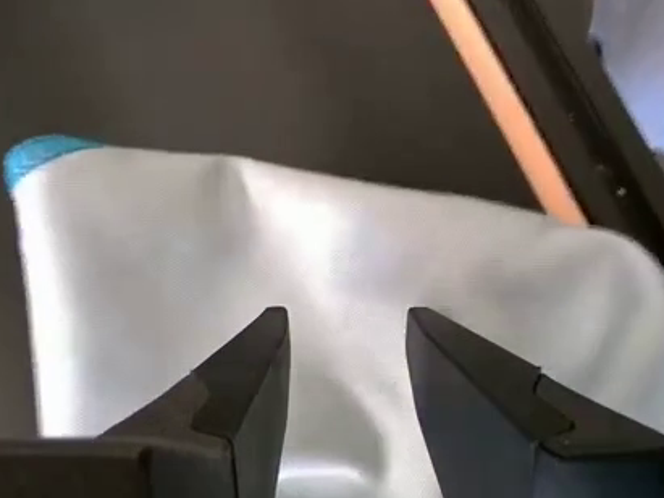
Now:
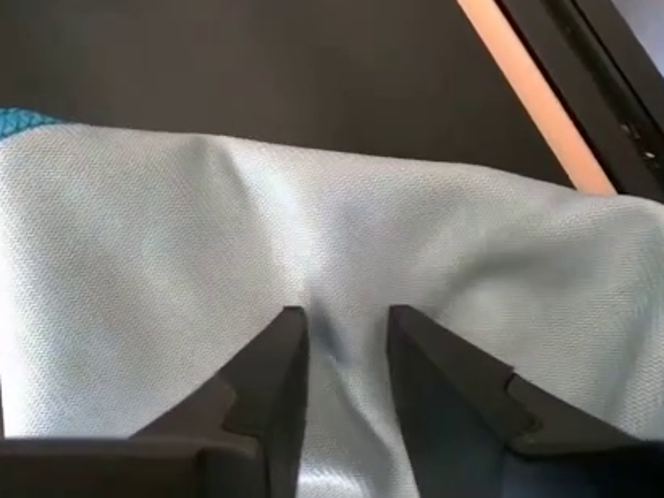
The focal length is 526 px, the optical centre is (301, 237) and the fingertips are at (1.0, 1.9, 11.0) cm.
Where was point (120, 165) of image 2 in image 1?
[148, 186]
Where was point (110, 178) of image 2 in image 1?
[139, 198]
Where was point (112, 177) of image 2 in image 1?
[141, 196]
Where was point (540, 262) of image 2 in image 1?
[514, 286]
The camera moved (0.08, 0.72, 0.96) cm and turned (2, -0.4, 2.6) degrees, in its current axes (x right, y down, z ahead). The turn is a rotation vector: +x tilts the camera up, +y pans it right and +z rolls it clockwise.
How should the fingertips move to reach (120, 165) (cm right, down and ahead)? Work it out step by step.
Same point in image 1: (148, 186)
Lens distortion: small
With the camera's turn undone = (148, 186) rotated by (-2, 0.4, -2.6) degrees = (151, 211)
Shift in y = 211 - 165 = 46 px
Pixels from centre = 211 - 237 = -26 px
Depth = (focal length · move down - pixels from centre · move ahead) / shift = (526 · 0.72 - (-26) · 0.96) / 46 = (378.72 - (-24.96)) / 46 = 403.68 / 46 = 8.8 cm
Right of the camera = (x - centre x) · depth / focal length = (120 - 301) · 8.8 / 526 = -3.0 cm
Down from the camera = (y - centre y) · depth / focal length = (165 - 237) · 8.8 / 526 = -1.2 cm
Offset = (right, down, depth) - fingertips = (-3.0, -1.2, 8.8) - (1.0, 1.9, 11.0) = (-4.0, -3.1, -2.2) cm
Between the fingers? no
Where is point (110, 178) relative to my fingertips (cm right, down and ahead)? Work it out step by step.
Same point in image 1: (139, 198)
Lens distortion: small
With the camera's turn undone = (139, 198) rotated by (-2, 0.4, -2.6) degrees = (142, 224)
Shift in y = 224 - 178 = 46 px
Pixels from centre = 224 - 237 = -13 px
Depth = (focal length · move down - pixels from centre · move ahead) / shift = (526 · 0.72 - (-13) · 0.96) / 46 = (378.72 - (-12.48)) / 46 = 391.2 / 46 = 8.5 cm
Right of the camera = (x - centre x) · depth / focal length = (110 - 301) · 8.5 / 526 = -3.1 cm
Down from the camera = (y - centre y) · depth / focal length = (178 - 237) · 8.5 / 526 = -1.0 cm
Offset = (right, down, depth) - fingertips = (-3.1, -1.0, 8.5) - (1.0, 1.9, 11.0) = (-4.1, -2.9, -2.5) cm
Between the fingers? no
